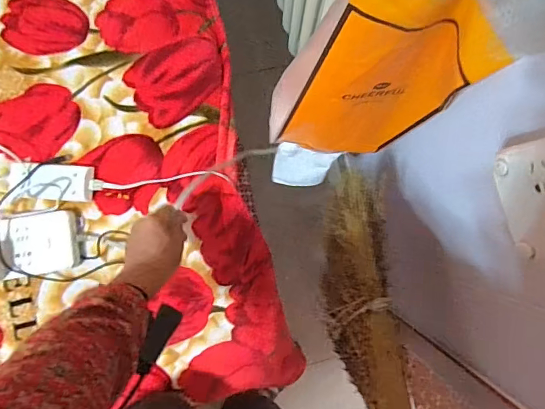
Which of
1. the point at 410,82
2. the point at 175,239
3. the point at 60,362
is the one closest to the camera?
the point at 60,362

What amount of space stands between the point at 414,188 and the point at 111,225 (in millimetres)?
501

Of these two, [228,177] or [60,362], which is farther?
[228,177]

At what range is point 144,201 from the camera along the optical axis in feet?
2.460

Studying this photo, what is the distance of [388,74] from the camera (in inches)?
17.12

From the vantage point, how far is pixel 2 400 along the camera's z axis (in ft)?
1.115

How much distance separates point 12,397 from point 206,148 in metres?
0.472

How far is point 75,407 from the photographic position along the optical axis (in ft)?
1.189

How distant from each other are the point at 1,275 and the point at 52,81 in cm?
32.5

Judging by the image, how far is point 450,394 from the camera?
113.8 centimetres

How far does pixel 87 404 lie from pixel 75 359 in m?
0.037

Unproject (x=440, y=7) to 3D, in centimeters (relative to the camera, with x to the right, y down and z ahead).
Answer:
(13.7, -16.1, 32.4)

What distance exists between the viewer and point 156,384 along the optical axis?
0.729 meters

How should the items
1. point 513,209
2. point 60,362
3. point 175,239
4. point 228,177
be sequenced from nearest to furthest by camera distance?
point 513,209 < point 60,362 < point 175,239 < point 228,177

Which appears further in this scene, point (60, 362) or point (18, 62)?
point (18, 62)

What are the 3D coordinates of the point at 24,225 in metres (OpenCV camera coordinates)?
(-0.386, 0.029, 0.744)

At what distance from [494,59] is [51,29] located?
728mm

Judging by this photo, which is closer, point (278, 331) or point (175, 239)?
point (175, 239)

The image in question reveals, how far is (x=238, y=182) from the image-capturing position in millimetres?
749

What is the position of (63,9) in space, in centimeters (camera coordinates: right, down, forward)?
(-35.2, -33.5, 76.1)

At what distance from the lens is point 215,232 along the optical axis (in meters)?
0.734

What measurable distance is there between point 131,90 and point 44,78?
5.90 inches

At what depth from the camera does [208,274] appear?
74.3 centimetres
